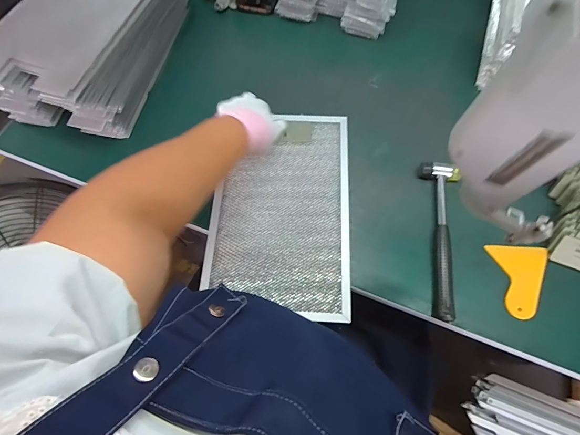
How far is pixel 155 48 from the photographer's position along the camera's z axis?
0.579 meters

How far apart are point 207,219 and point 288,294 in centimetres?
16.4

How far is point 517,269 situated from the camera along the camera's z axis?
458 millimetres

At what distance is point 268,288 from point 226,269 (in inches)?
2.59

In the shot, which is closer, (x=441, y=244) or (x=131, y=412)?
(x=131, y=412)

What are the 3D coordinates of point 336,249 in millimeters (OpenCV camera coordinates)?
(67, 47, 474)

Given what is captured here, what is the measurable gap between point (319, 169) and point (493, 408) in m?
0.468

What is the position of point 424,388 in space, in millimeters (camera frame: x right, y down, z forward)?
(196, 250, 478)

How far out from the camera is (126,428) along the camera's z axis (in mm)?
174

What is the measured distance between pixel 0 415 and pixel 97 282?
88 mm

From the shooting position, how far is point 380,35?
2.111 feet

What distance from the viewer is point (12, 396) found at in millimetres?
154

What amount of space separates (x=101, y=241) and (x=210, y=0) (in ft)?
2.047

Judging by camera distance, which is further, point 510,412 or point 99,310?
point 510,412

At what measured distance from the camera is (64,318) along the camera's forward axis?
0.192m

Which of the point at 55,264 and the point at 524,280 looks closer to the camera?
the point at 55,264

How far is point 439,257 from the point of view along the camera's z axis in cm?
45.7

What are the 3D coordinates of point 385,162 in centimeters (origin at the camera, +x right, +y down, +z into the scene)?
(15.5, -8.9, 53.4)

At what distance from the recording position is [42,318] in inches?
7.22

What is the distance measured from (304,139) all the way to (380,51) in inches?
10.50

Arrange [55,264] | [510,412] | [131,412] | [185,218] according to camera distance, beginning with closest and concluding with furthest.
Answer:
[131,412] → [55,264] → [185,218] → [510,412]

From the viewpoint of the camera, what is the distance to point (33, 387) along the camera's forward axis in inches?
6.35

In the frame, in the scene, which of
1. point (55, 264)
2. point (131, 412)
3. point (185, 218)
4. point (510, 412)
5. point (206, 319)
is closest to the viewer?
point (131, 412)
